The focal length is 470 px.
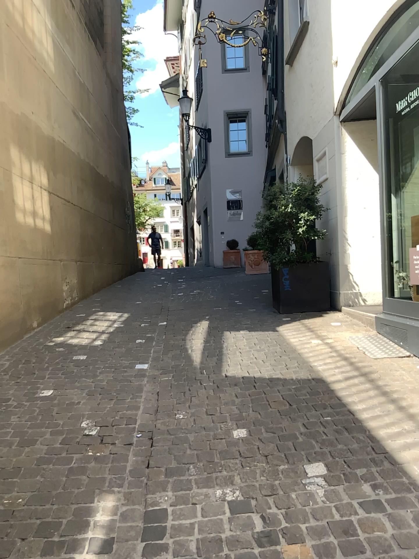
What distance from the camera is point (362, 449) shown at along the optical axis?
2.36m

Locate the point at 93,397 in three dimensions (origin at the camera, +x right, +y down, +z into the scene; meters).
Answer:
(-0.81, 0.83, 3.24)

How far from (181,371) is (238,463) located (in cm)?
149

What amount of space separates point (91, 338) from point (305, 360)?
2279 mm

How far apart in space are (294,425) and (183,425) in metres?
0.66

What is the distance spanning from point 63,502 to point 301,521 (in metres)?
1.04

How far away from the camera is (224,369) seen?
3.73 m

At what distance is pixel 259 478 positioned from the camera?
2.20 meters

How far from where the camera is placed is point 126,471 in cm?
232

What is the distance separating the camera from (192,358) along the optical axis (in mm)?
4102

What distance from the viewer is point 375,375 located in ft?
11.0

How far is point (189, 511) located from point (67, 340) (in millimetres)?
3138

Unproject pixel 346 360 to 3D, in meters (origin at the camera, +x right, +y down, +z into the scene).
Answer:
(1.09, 0.66, 3.73)

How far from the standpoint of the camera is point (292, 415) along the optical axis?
282 cm

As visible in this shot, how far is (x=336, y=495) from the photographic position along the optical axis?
202 centimetres

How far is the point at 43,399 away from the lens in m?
3.20

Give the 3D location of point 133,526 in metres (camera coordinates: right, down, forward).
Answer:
(-0.32, 1.02, 1.91)
